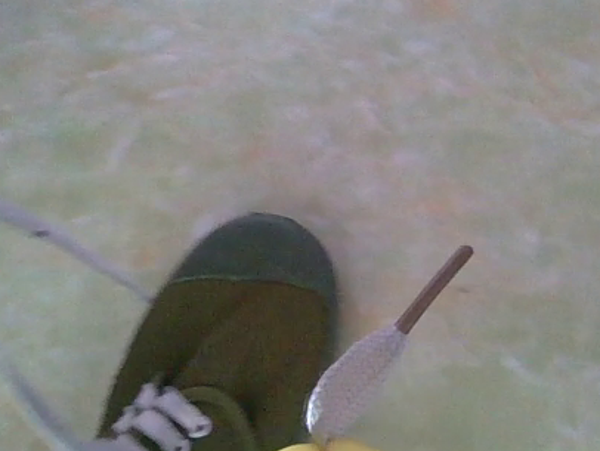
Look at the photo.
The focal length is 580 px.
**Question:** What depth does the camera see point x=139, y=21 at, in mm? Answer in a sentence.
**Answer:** The camera is separated from point x=139, y=21 by 449 mm.

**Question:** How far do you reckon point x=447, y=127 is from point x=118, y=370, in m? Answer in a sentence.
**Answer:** The actual distance between point x=447, y=127 and point x=118, y=370 is close to 0.214 m.

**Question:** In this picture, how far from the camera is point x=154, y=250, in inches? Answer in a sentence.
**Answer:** The estimated depth of point x=154, y=250 from the camera is 13.6 in.

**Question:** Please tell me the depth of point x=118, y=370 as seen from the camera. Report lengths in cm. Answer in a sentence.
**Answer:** Point x=118, y=370 sits 27.7 cm from the camera.

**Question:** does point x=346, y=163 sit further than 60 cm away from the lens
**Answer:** no

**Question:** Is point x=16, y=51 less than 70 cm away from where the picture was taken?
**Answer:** yes

